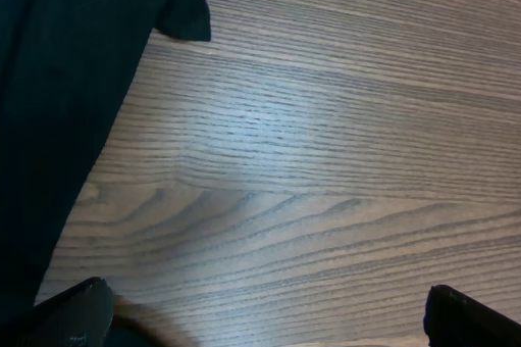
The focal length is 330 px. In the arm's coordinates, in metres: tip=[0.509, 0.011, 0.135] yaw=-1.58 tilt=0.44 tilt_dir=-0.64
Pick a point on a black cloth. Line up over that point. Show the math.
Black cloth: pixel (43, 50)
Where the gripper would land: (214, 206)
Error right in the picture ≈ -0.096 m
Error up in the picture ≈ 0.094 m
Picture right, in the arm's axes = (cos(yaw), sin(yaw)) = (cos(-1.58), sin(-1.58)) = (-0.009, -1.000)
Picture up, in the arm's axes = (-sin(yaw), cos(yaw)) = (1.000, -0.009)
Move = error right × picture right + error up × picture up = -0.096 × (-0.009, -1.000) + 0.094 × (1.000, -0.009) = (0.095, 0.095) m
New position = tip + move = (0.509, 0.011) + (0.095, 0.095) = (0.604, 0.106) m
Length of the move = √(0.095² + 0.095²) = 0.134 m
Lined up before the move (within 0.02 m)? 0.134 ≥ 0.02, so no
